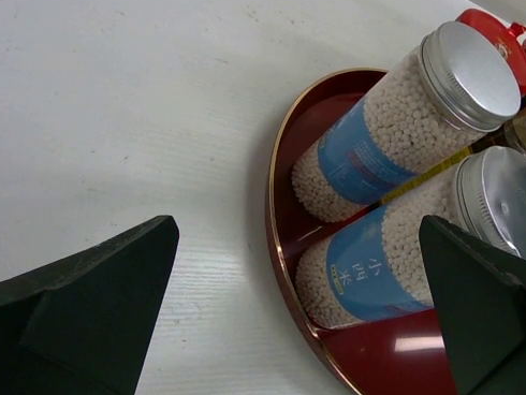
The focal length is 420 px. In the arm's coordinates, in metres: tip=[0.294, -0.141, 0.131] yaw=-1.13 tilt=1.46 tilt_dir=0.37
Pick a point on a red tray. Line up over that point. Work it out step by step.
Red tray: at (393, 360)
Where the gripper would land: (191, 303)
Offset right in the picture ≈ 0.143 m
Offset up in the picture ≈ -0.020 m
Picture right, in the arm's axes = (cos(yaw), sin(yaw)) = (cos(-1.13), sin(-1.13)) = (0.427, -0.904)
Picture up, in the arm's axes = (-sin(yaw), cos(yaw)) = (0.904, 0.427)
Move = offset right * picture right + offset up * picture up = 0.143 * (0.427, -0.904) + (-0.020) * (0.904, 0.427) = (0.043, -0.138) m
New position = tip + move = (0.294, -0.141) + (0.043, -0.138) = (0.337, -0.279) m
Length of the move = sqrt(0.043^2 + (-0.138)^2) = 0.145 m
Already lined up (within 0.02 m)? 0.145 >= 0.02, so no
